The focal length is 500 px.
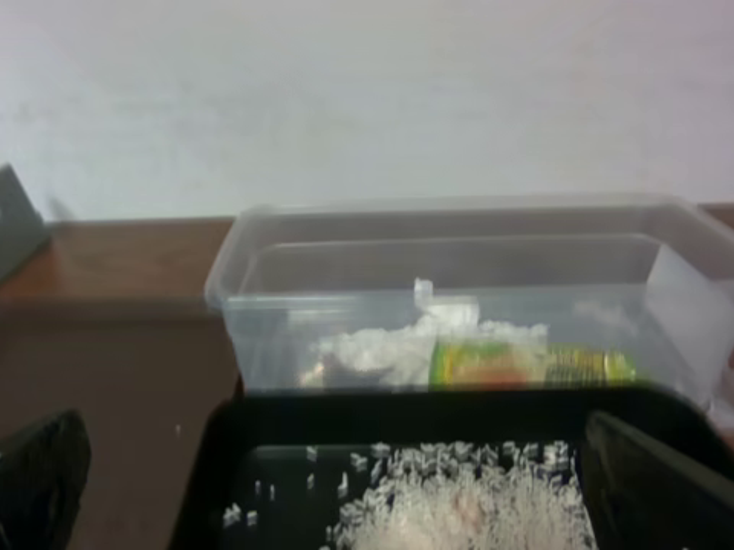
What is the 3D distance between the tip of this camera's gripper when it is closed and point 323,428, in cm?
21.7

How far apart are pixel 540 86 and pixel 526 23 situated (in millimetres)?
64

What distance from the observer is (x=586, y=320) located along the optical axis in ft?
0.972

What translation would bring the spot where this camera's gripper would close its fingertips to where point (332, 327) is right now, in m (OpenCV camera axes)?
(-0.012, -0.005, 0.184)

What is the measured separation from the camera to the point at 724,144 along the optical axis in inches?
22.30

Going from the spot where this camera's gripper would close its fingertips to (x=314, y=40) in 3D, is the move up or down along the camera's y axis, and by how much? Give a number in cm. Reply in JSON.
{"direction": "up", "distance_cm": 27.7}

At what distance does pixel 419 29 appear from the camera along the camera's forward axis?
1.653 ft

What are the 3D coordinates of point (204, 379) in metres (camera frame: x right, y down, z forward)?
(-0.121, 0.078, 0.360)

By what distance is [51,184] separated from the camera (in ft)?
1.933

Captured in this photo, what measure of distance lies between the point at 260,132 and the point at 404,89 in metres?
0.166

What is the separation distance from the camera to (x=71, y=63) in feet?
1.694

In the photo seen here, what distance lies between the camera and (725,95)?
0.541 m

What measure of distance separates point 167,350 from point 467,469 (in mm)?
246

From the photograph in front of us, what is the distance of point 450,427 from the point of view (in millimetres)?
304

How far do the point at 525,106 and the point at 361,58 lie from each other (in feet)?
0.596

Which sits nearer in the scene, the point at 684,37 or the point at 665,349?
the point at 665,349

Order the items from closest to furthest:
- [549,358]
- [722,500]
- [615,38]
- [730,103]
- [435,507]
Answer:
[722,500], [435,507], [549,358], [615,38], [730,103]

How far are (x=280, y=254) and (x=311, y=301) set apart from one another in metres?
0.132

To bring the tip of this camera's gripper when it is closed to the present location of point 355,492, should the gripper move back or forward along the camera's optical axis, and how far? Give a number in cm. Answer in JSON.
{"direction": "forward", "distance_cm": 18.5}

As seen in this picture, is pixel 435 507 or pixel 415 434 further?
pixel 415 434

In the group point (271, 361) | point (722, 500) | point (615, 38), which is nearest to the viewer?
point (722, 500)

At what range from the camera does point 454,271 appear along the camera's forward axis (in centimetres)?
41.8

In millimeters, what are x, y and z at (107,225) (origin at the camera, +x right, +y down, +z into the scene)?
(-332, -63, 608)

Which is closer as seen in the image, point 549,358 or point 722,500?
point 722,500

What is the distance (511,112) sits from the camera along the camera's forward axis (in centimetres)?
54.7

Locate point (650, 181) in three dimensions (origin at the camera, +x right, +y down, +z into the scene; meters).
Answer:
(0.320, -0.107, 0.587)

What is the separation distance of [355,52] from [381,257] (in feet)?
0.799
